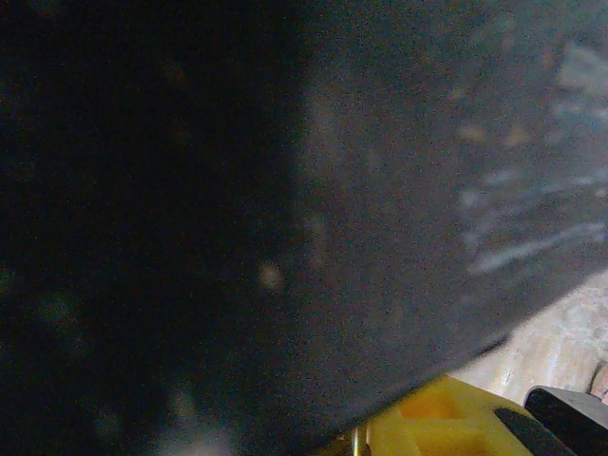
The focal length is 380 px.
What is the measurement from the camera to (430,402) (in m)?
0.070

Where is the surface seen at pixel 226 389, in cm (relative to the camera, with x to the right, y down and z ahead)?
(-0.8, 1.7, 4.0)

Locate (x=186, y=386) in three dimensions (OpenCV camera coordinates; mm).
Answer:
(-12, 16, 39)

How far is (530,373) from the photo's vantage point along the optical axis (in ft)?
0.837

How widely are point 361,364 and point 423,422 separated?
0.074ft

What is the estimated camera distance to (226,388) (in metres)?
0.040

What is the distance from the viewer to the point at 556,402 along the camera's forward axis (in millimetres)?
128

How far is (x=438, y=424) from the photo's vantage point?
59mm

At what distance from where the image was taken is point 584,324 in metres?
0.309

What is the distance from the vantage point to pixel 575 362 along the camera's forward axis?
1.008 feet

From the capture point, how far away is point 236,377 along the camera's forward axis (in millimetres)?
41

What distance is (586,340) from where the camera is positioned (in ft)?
1.045

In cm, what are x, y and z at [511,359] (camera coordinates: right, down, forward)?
(13.4, 8.1, 23.3)
